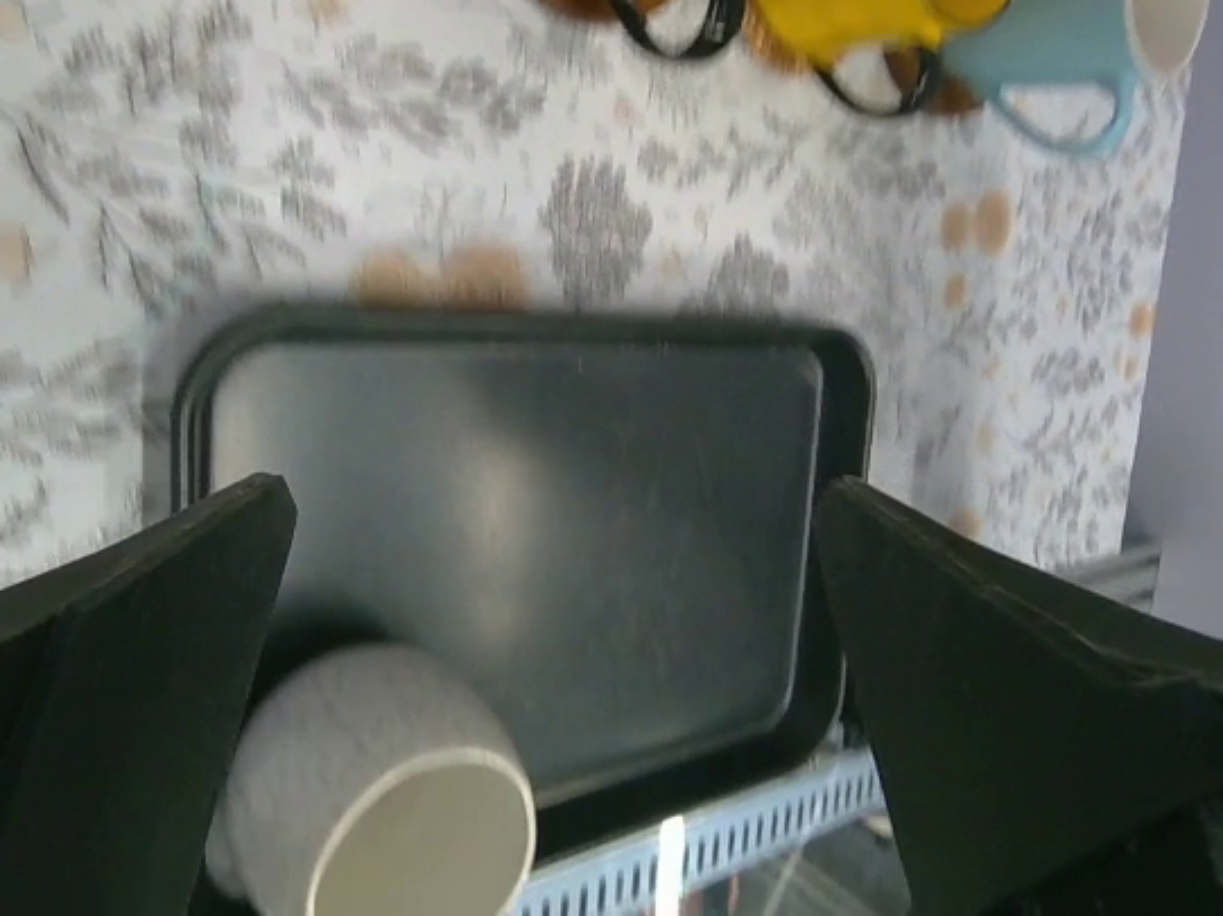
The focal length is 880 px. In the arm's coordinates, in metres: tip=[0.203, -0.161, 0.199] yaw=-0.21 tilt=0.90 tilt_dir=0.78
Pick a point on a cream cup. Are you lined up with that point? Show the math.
Cream cup: pixel (376, 792)
Where the gripper would land, going straight down: (250, 367)
Offset right in the image ≈ 0.007 m
Offset up in the image ≈ -0.117 m
Image right, in the arm's axes = (cos(yaw), sin(yaw)) = (cos(-0.21), sin(-0.21)) = (0.978, -0.208)
Image up, in the arm's axes = (-sin(yaw), cos(yaw)) = (0.208, 0.978)
Move = offset right × image right + offset up × image up = 0.007 × (0.978, -0.208) + (-0.117) × (0.208, 0.978) = (-0.017, -0.116) m
New position = tip + move = (0.203, -0.161) + (-0.017, -0.116) = (0.186, -0.277) m
Distance to move = √((-0.017)² + (-0.116)²) = 0.117 m
Lined up (within 0.02 m)? 0.117 ≥ 0.02, so no
